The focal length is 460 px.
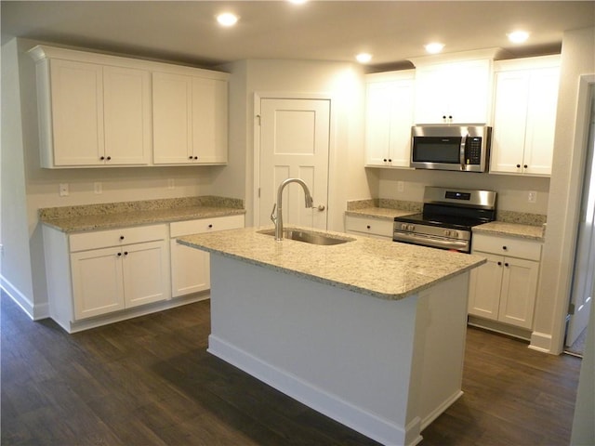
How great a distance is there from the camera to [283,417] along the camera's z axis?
8.62 feet

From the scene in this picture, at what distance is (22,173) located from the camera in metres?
3.88

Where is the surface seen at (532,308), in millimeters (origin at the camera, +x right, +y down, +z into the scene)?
(1892, 686, 3682)

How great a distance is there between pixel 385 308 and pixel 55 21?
3.06m

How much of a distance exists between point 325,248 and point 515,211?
234 centimetres

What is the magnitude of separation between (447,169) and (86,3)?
10.4 feet

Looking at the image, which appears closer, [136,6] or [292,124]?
[136,6]

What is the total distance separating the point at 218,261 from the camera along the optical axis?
3.28m

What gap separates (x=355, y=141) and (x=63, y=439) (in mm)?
3682

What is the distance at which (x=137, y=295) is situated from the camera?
13.5 feet

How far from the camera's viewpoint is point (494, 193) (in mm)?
4324

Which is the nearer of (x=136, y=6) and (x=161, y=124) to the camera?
(x=136, y=6)

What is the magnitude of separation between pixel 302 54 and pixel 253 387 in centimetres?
298

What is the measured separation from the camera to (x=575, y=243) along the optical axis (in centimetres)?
348

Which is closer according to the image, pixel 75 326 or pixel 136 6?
pixel 136 6

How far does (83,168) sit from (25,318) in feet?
4.68

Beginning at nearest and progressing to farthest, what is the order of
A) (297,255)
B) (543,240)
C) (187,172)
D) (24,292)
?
(297,255) → (543,240) → (24,292) → (187,172)

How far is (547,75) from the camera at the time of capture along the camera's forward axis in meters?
3.69

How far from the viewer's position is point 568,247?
3.43 metres

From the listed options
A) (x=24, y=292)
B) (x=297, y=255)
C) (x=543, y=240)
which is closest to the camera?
(x=297, y=255)

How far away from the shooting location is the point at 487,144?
4047 millimetres

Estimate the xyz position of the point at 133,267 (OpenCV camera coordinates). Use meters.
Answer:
(-1.45, 0.39, 4.05)

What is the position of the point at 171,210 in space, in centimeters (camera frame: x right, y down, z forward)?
(-131, -13, 474)
